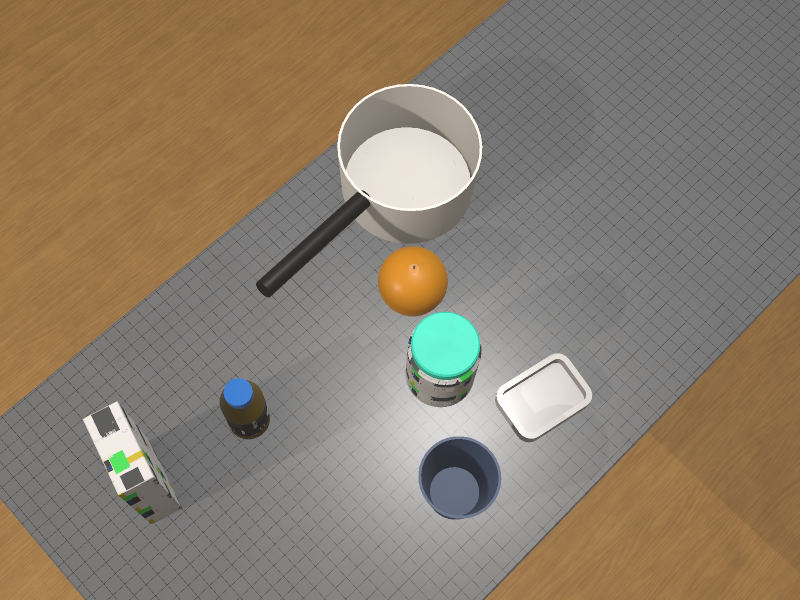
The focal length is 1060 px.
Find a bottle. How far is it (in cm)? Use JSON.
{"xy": [244, 408], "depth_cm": 111.7}
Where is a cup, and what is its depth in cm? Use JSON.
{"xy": [459, 477], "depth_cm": 118.5}
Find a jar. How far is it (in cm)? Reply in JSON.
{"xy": [442, 359], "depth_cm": 112.0}
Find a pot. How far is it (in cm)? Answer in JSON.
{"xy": [398, 169], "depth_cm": 132.7}
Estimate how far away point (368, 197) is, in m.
1.210
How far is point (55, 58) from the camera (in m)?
2.243
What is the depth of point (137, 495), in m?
1.042
